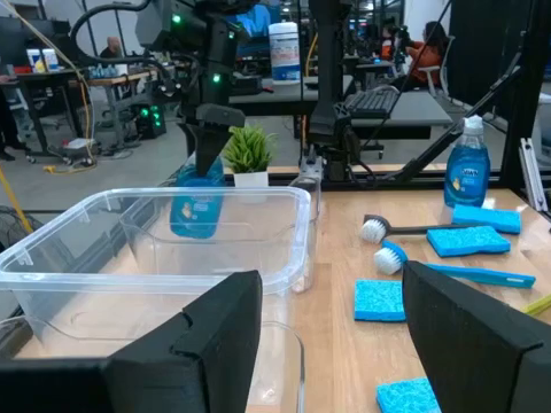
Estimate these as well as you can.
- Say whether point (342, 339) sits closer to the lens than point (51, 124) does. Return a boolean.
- True
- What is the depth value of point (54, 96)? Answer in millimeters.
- 4391 mm
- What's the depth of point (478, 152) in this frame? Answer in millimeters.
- 626 mm
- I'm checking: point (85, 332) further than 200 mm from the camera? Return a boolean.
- True
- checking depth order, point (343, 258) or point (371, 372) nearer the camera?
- Point (371, 372)
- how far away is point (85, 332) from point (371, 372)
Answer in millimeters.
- 258 mm
